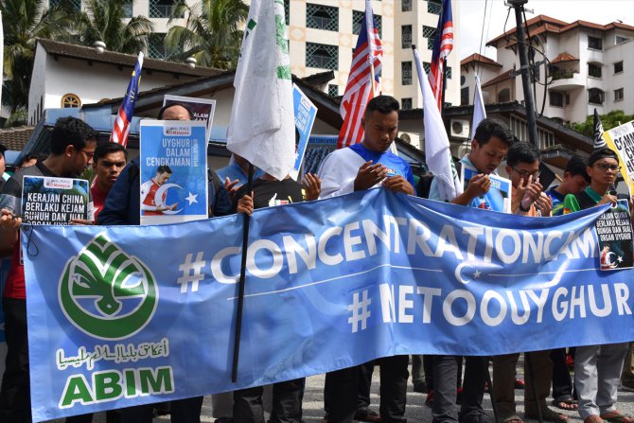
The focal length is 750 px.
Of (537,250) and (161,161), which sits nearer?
(161,161)

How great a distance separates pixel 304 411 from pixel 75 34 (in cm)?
4142

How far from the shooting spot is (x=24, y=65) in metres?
39.5

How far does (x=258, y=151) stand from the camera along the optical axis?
4449mm

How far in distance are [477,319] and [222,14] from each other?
126 feet

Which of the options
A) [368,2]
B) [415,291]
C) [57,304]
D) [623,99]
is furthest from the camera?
[623,99]

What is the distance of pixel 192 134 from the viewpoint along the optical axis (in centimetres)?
448

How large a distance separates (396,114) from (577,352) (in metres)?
2.41

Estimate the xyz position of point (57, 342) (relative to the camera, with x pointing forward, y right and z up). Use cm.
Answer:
(405, -140, -70)

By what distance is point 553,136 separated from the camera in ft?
79.8

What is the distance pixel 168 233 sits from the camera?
4.35m

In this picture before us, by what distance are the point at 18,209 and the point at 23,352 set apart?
0.84m

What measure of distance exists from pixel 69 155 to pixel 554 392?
460cm

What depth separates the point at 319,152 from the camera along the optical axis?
16375mm

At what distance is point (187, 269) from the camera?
435cm

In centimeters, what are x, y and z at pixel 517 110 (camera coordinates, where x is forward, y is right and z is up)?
(2273, 604, 306)

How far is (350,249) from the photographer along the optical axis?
186 inches

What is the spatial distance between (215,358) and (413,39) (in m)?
60.3

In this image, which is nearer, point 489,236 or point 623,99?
point 489,236

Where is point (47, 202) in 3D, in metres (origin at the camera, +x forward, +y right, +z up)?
(4.39, -1.57, 0.06)

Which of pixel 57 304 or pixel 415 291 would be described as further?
pixel 415 291

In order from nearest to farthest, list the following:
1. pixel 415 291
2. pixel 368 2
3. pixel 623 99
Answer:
1. pixel 415 291
2. pixel 368 2
3. pixel 623 99

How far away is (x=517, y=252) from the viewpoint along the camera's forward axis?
5.32 metres
